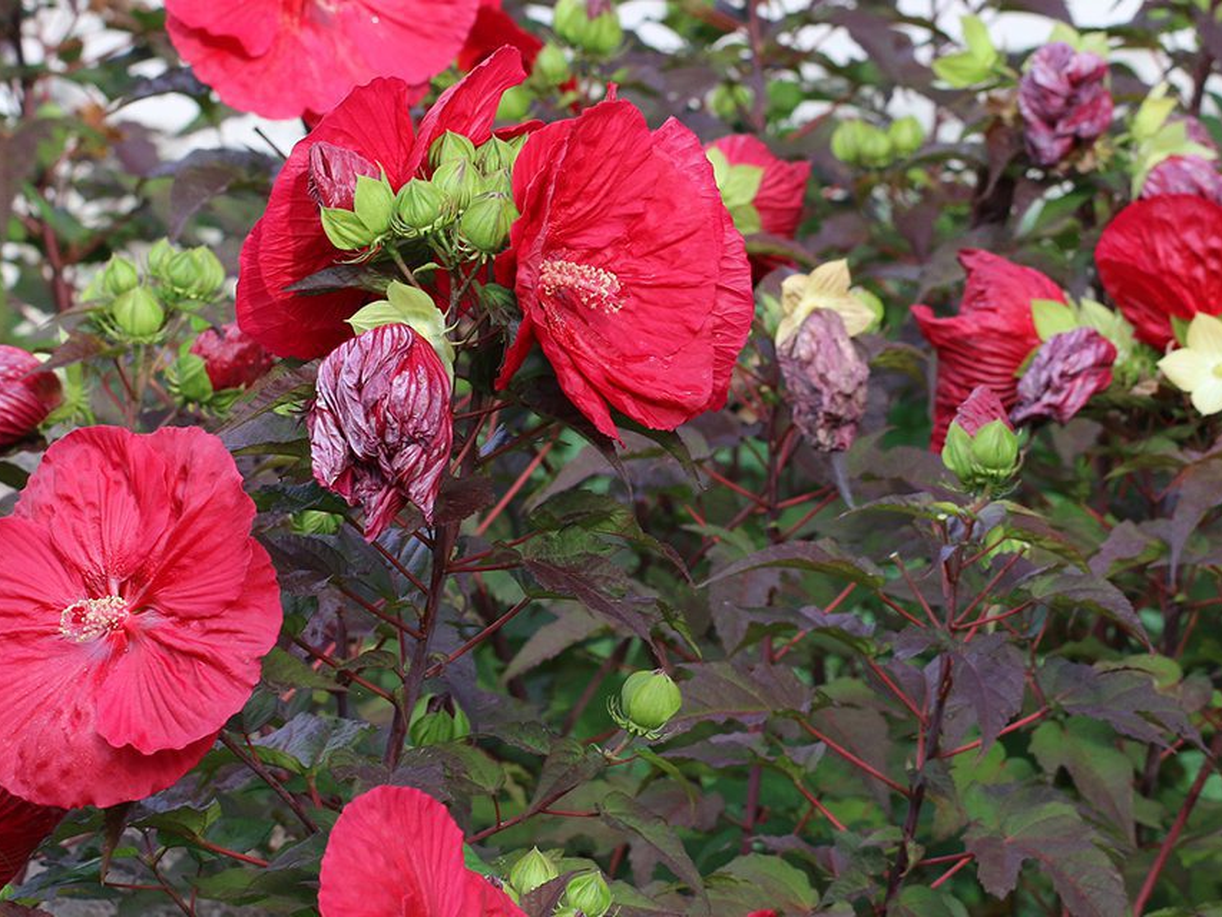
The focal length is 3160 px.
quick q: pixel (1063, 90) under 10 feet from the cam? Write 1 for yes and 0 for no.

1

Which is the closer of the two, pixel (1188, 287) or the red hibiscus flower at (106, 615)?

The red hibiscus flower at (106, 615)

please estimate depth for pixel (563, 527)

4.9 feet

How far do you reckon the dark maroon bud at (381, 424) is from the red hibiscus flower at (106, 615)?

0.6 feet

